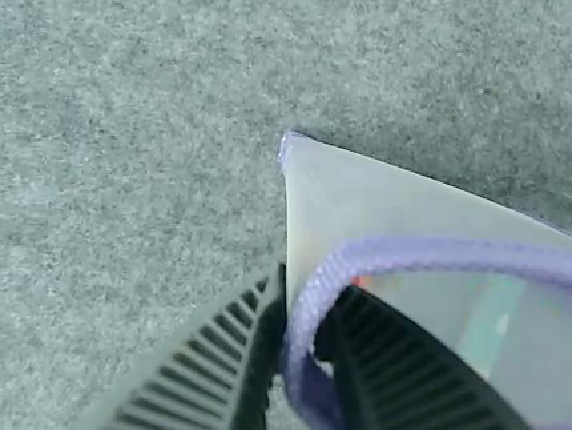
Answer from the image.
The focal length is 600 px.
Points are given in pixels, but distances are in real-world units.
est. distance the spot at pixel (339, 101) to the spot at pixel (21, 52): 15.3 centimeters
the spot at pixel (200, 91) distance from lens: 29.8 centimeters
line length the spot at pixel (377, 56) to the spot at pixel (200, 91): 9.2 centimeters
range the spot at pixel (484, 358) to the spot at pixel (277, 75): 17.0 centimeters
the spot at pixel (507, 137) z-depth: 30.9 centimeters
depth at the spot at pixel (377, 56): 30.6 centimeters
the spot at pixel (339, 101) camera range: 30.3 centimeters
